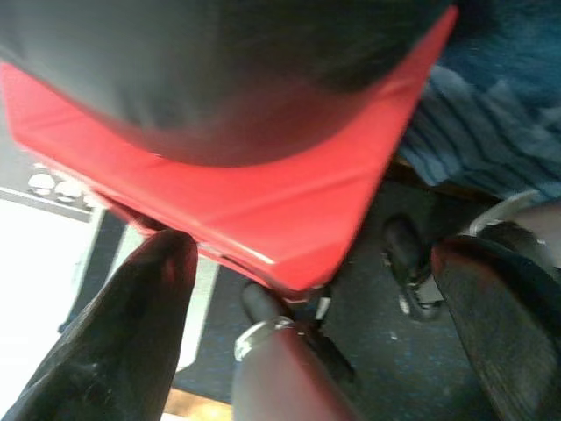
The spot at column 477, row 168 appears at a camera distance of 0.522 metres.
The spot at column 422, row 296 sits 0.603 metres from the camera.
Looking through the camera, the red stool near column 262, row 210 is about 0.233 metres away.
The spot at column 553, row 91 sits 0.331 metres from the camera.
